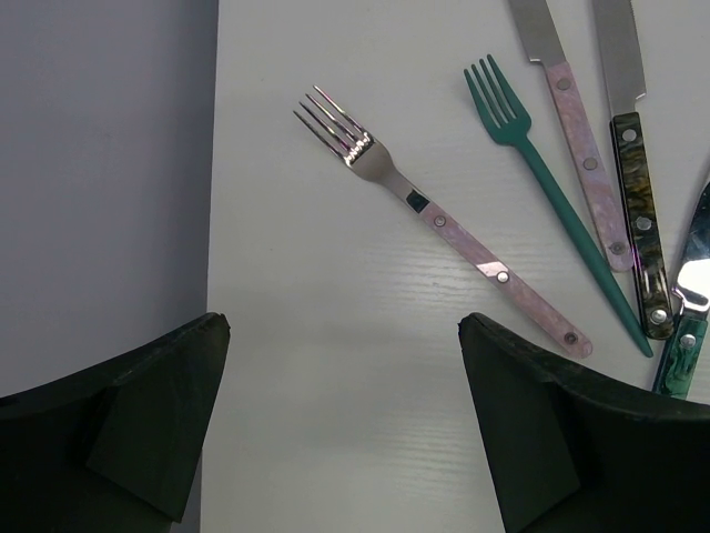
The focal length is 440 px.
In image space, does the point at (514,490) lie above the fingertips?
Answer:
no
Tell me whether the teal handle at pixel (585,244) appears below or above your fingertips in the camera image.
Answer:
above
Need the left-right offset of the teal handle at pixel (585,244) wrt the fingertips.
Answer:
right 12.4 cm
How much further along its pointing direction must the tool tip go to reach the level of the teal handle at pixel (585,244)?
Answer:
7.0 cm
